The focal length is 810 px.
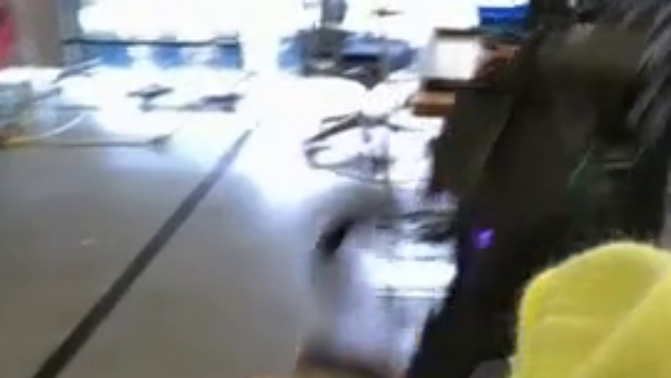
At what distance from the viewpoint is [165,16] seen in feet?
16.09

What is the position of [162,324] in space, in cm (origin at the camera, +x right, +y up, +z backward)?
(-57.1, -46.4, -281.4)

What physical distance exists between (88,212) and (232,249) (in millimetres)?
848

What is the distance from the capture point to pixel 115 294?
3.05 meters

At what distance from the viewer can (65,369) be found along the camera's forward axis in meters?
2.58

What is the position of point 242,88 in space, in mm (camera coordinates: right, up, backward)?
(-521, 582, -4976)

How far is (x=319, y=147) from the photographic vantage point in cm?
448.3

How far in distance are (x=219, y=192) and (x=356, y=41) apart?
3.509 feet

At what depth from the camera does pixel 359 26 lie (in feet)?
14.48

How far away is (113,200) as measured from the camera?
4.02 meters

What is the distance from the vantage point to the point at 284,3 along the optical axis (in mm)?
4743

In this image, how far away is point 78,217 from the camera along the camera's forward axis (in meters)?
3.81

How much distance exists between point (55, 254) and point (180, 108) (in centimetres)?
187.5

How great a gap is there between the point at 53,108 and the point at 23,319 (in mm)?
2491

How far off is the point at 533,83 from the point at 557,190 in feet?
0.16

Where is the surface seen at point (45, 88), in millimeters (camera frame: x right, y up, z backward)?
(-1659, 571, -5096)

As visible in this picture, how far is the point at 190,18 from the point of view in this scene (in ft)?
16.03

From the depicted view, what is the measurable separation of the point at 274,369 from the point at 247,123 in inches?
108.93
